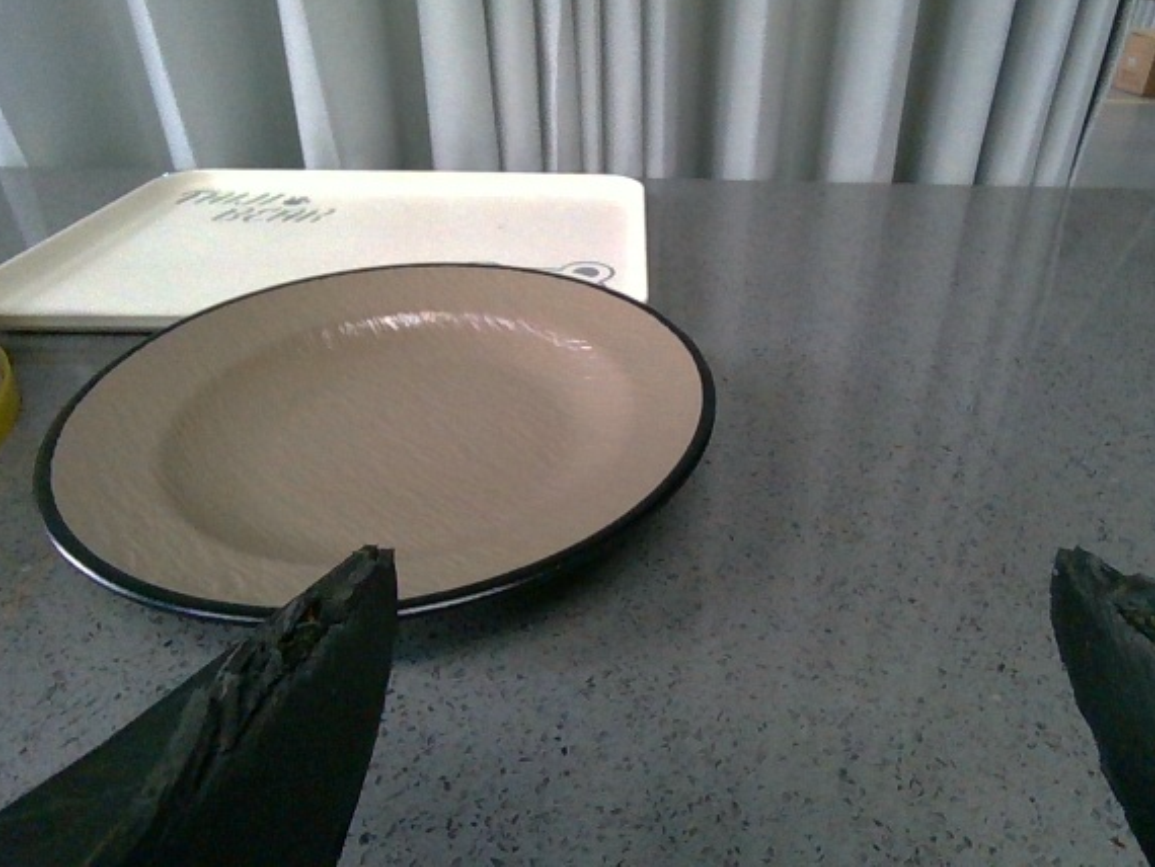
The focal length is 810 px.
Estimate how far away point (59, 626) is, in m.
0.255
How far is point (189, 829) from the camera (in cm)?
6.2
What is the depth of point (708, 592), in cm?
27.3
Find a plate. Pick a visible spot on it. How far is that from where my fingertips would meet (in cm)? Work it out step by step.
Where the fingertips would meet: at (702, 572), depth ≈ 10.0 cm
Plate: at (377, 424), depth ≈ 32.2 cm
Ahead = object depth − fingertip depth = 32.2 − 10.0 = 22.2 cm
Right of the fingertips ≈ -11.2 cm
Down from the fingertips ≈ -0.9 cm
Distance = √(ahead² + right² + down²) = √(22.2² + (-11.2)² + (-0.9)²) = 24.9 cm
